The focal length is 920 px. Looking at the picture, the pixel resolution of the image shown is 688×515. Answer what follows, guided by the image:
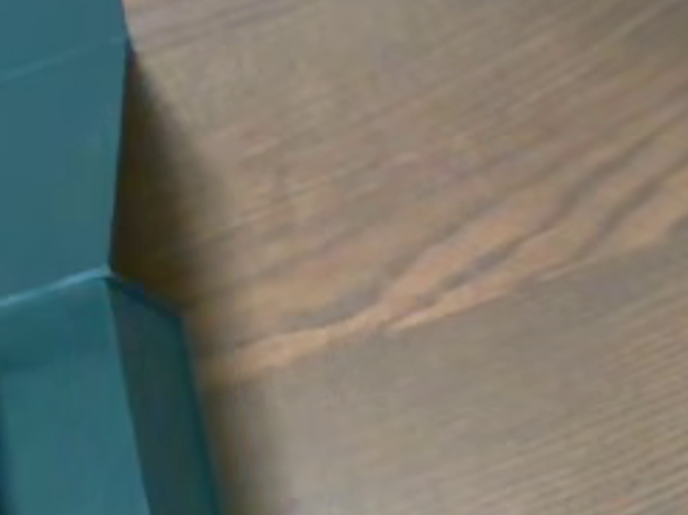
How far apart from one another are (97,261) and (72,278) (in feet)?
0.041

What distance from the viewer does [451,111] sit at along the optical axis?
1.531ft

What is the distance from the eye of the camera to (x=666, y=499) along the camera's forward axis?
1.288 ft

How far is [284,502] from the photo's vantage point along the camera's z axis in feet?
1.407

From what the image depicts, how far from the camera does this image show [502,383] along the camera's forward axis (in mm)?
423

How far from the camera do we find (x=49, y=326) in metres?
0.423

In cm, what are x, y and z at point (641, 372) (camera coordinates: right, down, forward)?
(13.6, 5.2, 41.0)

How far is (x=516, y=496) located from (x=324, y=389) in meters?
0.103

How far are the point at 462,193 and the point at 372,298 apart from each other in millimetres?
68

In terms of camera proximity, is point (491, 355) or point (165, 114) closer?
point (491, 355)

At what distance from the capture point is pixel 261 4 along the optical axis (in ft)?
1.669

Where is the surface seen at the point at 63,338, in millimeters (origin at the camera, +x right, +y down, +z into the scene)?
(-132, 39, 445)

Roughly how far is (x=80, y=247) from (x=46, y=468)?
125 millimetres

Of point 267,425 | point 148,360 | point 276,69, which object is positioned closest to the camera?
point 148,360

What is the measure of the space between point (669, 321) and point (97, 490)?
0.283m

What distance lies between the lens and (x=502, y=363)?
425mm

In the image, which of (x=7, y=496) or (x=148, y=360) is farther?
(x=7, y=496)

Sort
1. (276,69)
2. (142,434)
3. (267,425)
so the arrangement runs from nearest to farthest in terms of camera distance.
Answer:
(142,434) < (267,425) < (276,69)

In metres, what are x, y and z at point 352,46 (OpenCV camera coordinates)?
(0.006, -0.111, 0.489)

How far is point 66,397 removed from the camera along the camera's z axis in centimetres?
46.5

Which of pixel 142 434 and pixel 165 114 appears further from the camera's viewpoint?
pixel 165 114

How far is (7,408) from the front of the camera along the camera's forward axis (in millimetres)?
470
